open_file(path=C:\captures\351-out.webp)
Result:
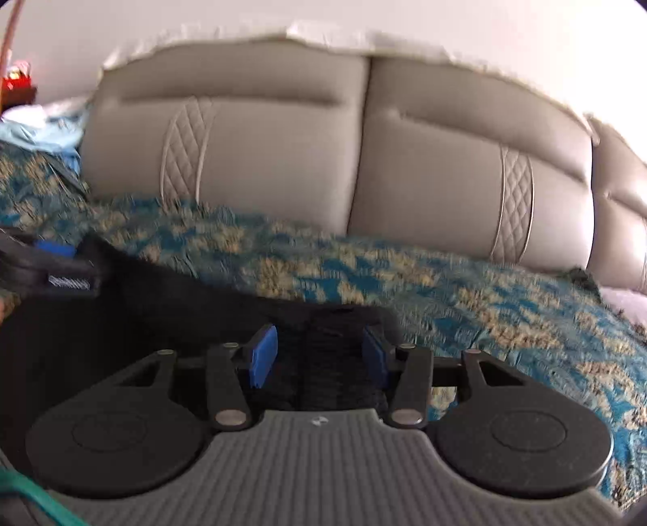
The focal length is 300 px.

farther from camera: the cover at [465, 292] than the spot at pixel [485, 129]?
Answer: No
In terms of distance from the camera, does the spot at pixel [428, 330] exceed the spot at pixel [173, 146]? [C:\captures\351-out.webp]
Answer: No
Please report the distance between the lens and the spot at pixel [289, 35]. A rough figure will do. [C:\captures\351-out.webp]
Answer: 491 mm
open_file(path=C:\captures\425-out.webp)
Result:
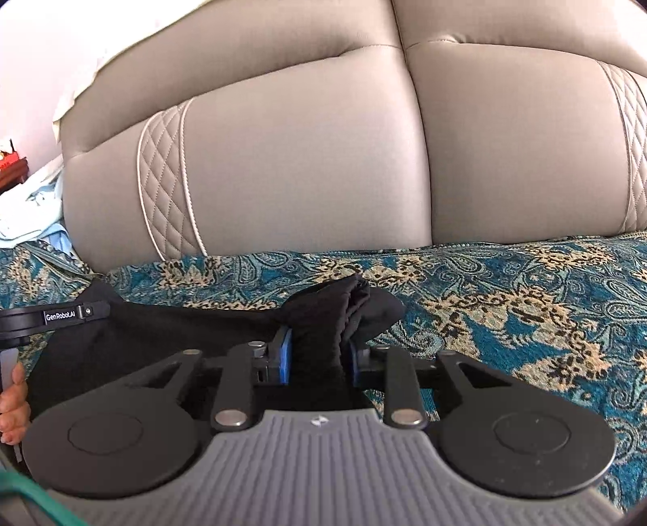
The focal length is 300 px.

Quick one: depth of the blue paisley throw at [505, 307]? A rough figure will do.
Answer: 193 mm
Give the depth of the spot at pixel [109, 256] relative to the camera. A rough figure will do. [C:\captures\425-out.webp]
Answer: 420 mm
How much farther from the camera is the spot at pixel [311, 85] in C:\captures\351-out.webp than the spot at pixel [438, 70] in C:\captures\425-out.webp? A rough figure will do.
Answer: 241 mm
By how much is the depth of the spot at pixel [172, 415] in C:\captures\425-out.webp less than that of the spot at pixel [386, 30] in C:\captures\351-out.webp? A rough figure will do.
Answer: 472 mm
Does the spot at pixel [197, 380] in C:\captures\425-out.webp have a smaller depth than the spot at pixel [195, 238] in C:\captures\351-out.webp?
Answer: Yes
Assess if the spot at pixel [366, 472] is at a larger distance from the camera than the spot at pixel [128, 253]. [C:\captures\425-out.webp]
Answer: No
